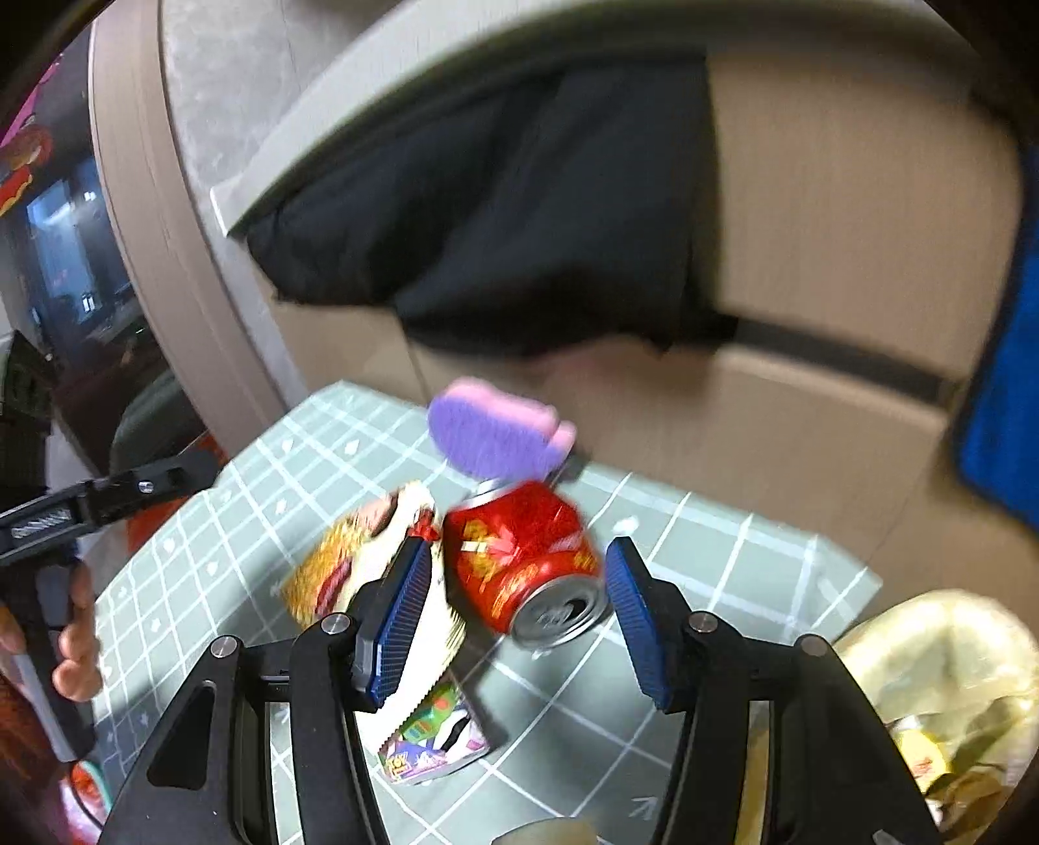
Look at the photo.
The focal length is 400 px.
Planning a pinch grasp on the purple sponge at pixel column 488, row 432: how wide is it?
0.067 m.
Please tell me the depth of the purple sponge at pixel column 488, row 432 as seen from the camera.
0.279 m.
